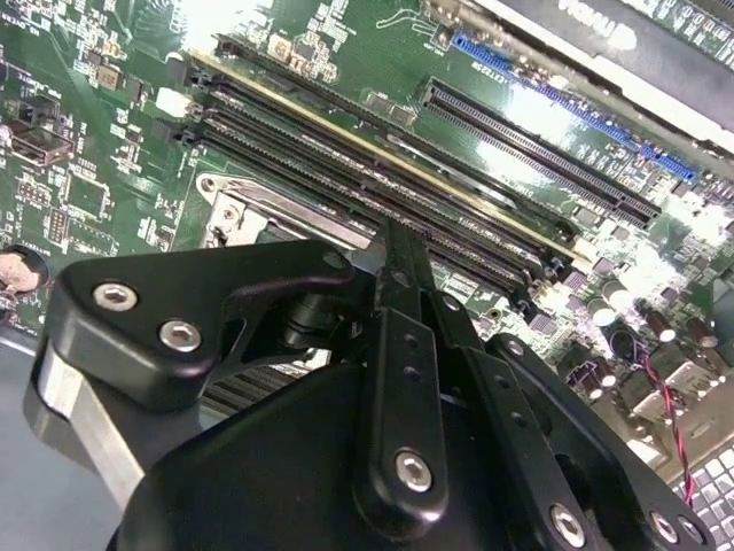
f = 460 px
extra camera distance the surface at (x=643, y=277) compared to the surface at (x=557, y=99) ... 0.027 meters
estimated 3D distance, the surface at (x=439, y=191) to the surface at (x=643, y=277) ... 0.088 meters
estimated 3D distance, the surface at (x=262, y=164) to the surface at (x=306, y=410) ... 0.116 meters
